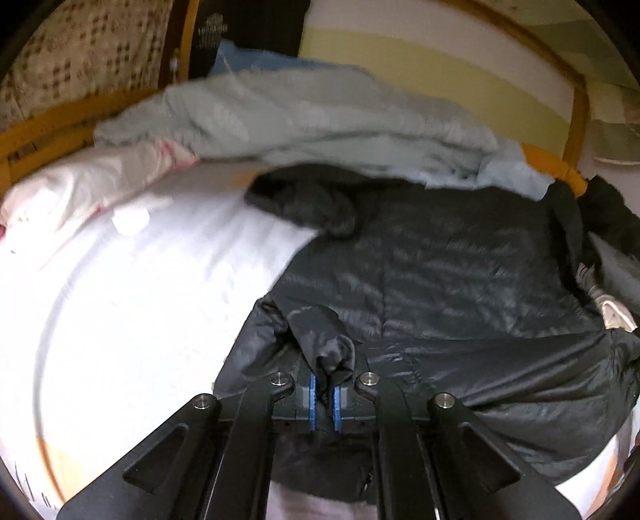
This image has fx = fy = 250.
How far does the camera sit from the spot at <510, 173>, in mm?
Roughly 508mm.

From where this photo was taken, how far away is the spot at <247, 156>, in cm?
It's 55.8cm away.

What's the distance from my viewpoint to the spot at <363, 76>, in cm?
The depth is 59.4cm.

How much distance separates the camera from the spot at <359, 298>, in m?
Close to 0.212m.

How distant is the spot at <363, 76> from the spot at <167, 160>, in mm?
Roughly 623mm.

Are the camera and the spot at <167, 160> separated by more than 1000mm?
no

